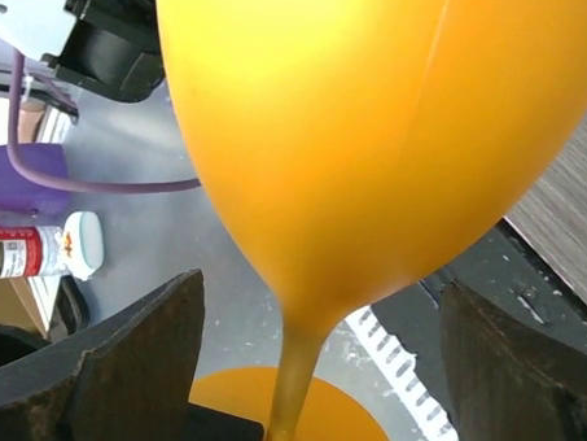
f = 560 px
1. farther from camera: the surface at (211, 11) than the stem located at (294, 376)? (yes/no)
no
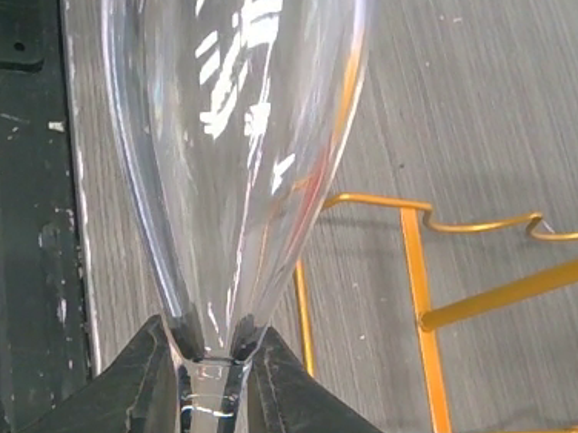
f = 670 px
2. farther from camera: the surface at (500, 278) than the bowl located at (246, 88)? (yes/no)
yes
